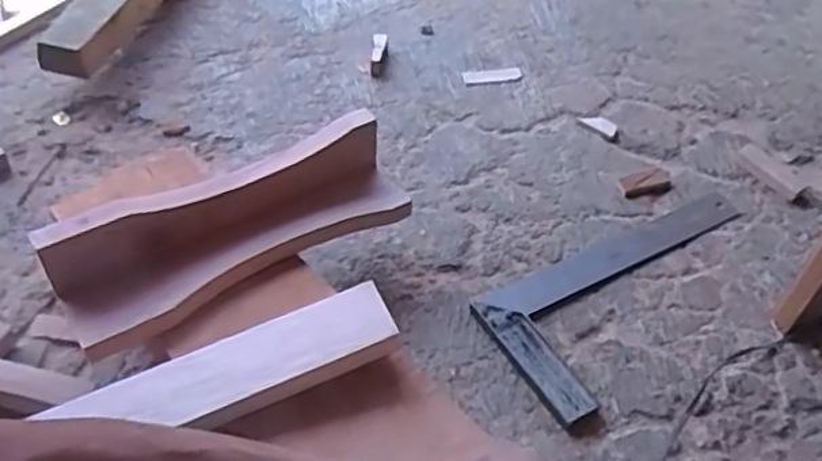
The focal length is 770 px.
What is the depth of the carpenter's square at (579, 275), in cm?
79.8
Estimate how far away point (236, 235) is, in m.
0.67
